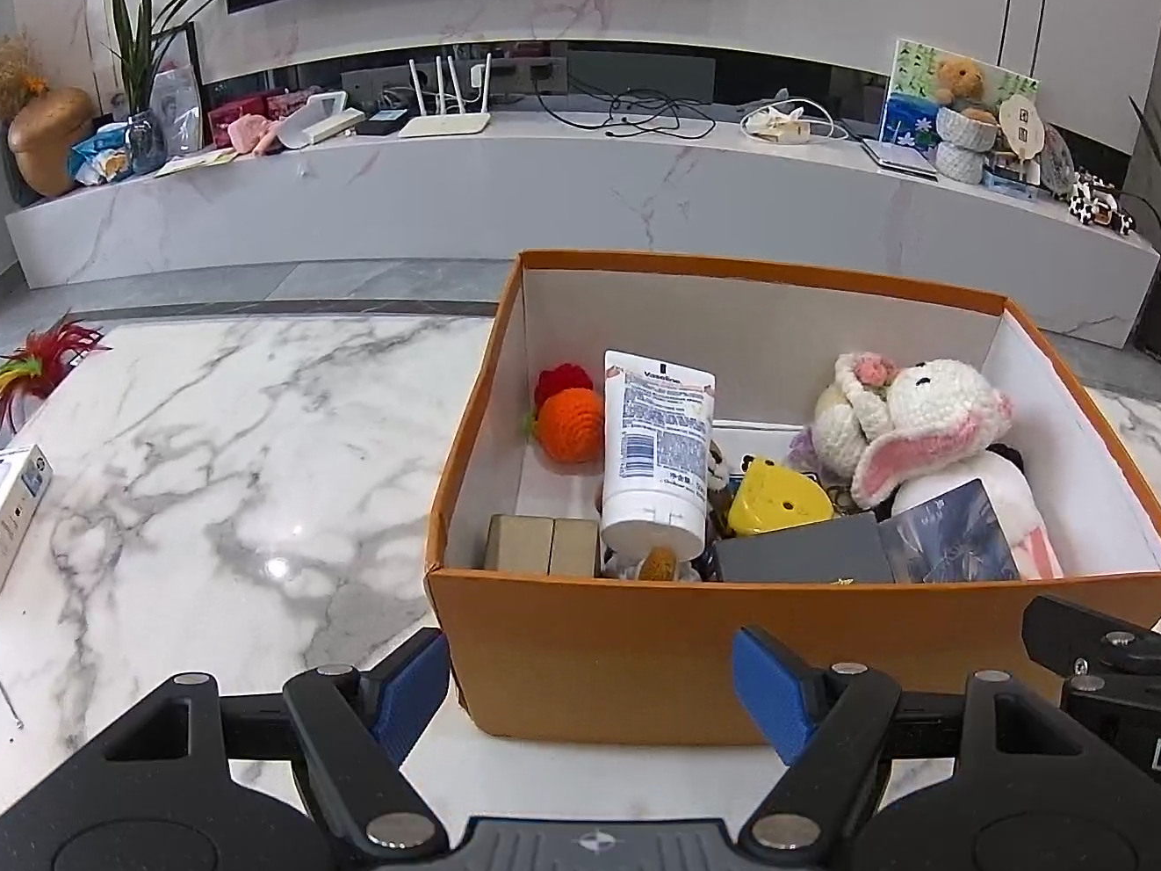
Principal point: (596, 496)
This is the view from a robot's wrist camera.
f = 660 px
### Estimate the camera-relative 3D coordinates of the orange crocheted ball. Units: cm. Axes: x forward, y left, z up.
35.5, 1.3, 3.3

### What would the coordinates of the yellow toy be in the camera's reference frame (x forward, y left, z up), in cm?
31.1, -8.9, -0.7

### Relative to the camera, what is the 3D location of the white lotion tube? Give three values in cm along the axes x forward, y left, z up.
27.3, -2.6, 1.2

